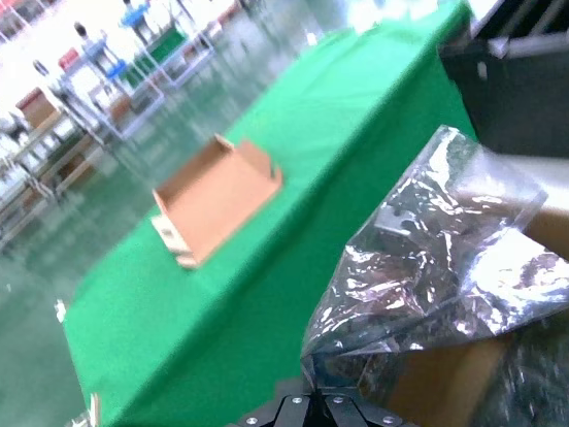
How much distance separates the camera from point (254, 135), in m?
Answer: 1.128 metres, roughly.
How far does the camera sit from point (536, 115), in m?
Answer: 0.425 metres, roughly.
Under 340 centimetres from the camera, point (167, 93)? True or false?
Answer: False.
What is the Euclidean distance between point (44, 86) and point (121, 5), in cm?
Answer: 186.4 centimetres or so.
